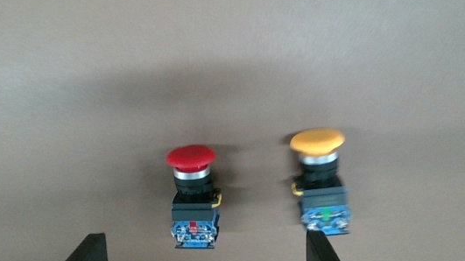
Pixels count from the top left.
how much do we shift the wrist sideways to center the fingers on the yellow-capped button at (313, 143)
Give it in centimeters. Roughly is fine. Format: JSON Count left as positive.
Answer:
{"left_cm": -7}
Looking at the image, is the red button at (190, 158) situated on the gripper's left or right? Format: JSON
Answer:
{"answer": "left"}
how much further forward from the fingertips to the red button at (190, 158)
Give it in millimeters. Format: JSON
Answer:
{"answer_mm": 95}
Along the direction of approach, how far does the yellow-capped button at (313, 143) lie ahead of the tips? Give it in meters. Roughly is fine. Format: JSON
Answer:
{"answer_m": 0.08}
